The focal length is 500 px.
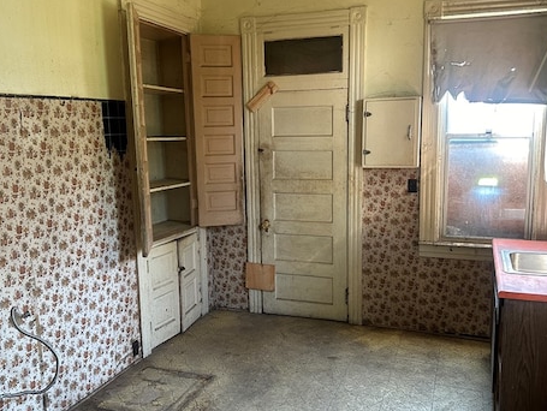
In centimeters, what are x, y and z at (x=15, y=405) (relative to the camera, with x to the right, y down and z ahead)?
(-133, 103, 256)

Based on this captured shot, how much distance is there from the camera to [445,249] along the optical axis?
3.84m

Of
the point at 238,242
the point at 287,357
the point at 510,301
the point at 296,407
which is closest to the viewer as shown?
the point at 510,301

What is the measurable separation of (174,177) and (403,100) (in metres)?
1.95

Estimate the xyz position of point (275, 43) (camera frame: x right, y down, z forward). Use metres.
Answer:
(0.02, -1.32, 4.13)

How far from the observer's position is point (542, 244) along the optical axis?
3376 millimetres

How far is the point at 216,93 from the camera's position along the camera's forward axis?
407 centimetres

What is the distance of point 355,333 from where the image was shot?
399cm

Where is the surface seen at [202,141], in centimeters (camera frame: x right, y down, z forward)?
(-57, -52, 406)

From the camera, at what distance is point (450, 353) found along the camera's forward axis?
3.60 metres

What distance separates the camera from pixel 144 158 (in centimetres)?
326

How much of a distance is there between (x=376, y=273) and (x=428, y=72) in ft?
5.22

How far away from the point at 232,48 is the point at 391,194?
5.66 feet

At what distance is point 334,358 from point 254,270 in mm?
1170

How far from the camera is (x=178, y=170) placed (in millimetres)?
4260

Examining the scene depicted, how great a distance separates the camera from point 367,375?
10.8 ft

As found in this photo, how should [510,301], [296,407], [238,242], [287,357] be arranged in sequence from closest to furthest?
[510,301], [296,407], [287,357], [238,242]

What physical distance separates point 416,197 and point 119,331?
2.37m

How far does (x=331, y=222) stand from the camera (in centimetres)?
416

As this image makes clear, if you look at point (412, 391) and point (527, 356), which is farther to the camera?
point (412, 391)

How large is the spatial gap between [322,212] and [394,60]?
1.30m

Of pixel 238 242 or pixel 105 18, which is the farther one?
pixel 238 242

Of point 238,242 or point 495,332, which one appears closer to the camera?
point 495,332
